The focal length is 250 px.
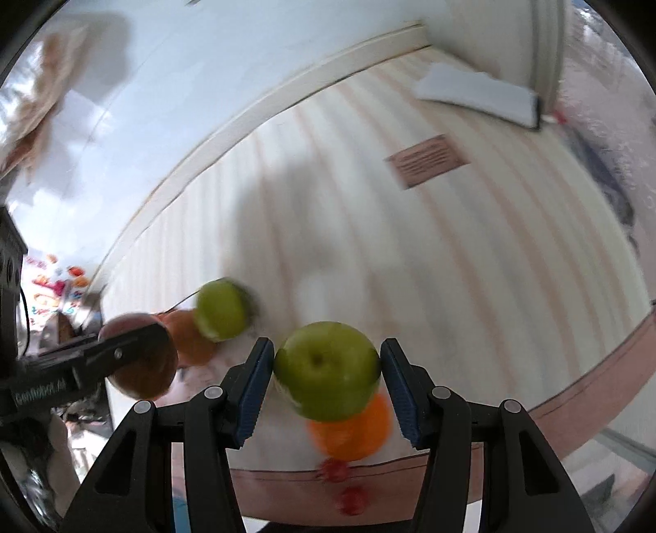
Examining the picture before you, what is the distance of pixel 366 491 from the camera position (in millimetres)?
160

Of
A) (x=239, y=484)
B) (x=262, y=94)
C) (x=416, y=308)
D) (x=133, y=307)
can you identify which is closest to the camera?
(x=416, y=308)

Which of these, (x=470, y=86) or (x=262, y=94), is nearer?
(x=470, y=86)

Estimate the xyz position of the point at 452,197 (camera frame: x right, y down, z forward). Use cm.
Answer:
(11.5, -7.4, 20.3)

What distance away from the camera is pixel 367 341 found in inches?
4.41

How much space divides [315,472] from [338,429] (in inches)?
3.69

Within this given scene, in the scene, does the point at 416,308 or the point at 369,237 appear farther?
the point at 369,237

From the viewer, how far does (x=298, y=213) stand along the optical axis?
0.271m

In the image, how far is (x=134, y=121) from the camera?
0.836 ft

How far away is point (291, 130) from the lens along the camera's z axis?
31.9 cm

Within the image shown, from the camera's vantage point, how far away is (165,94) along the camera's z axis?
0.245 metres

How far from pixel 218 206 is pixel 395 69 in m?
0.343

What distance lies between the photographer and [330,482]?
0.181 metres

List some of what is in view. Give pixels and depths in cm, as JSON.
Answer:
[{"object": "white folded cloth", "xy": [475, 98], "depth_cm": 19.9}, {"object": "brown label plaque", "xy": [426, 160], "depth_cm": 22.2}, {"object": "loose orange", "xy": [352, 427], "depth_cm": 14.7}]

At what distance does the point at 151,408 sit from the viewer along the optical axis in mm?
61

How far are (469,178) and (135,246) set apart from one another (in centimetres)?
63.6

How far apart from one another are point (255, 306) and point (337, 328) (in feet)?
0.555

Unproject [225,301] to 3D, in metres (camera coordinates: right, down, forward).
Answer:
(-0.091, 0.021, 0.216)
